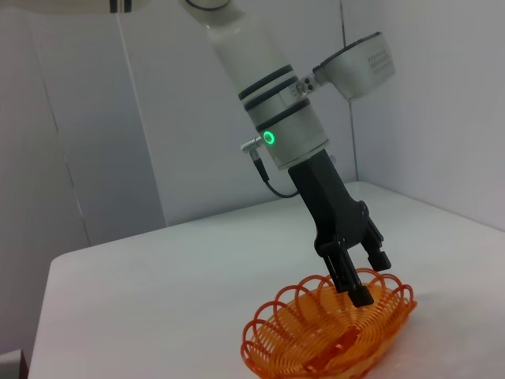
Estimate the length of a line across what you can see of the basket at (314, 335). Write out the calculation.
Actual span ≈ 14.3 cm
Edge pixels: (248, 323), (404, 323)
Span in pixels = 404 − 248 = 156 px
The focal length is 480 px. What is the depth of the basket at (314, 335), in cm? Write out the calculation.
Distance = focal length × actual span / span in pixels = 480 × 14.3 / 156 = 44.0 cm
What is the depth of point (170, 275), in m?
0.671
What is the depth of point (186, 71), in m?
0.852
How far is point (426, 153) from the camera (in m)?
0.735
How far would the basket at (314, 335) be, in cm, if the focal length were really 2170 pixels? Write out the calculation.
Distance = focal length × actual span / span in pixels = 2170 × 14.3 / 156 = 198.9 cm
